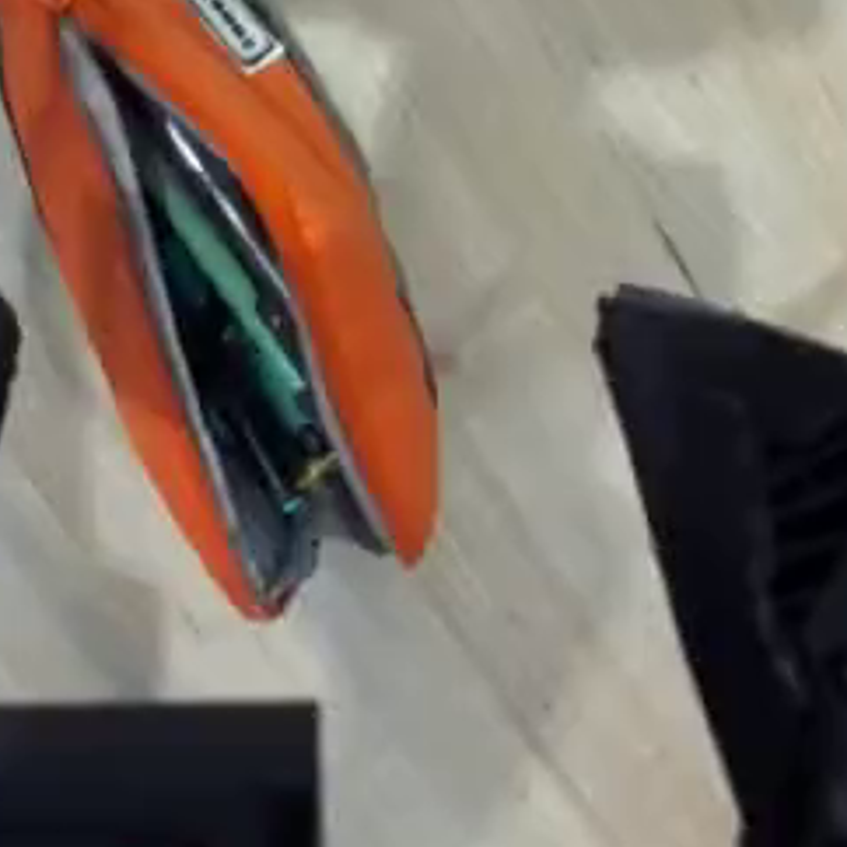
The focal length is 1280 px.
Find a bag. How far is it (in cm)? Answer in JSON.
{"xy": [337, 309], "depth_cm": 34.0}
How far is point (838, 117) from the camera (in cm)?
41.1
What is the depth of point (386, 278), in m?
0.36
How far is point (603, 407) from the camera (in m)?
0.43
